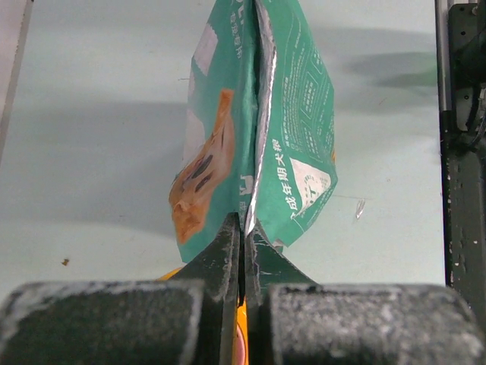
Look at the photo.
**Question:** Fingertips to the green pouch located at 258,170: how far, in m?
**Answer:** 0.030m

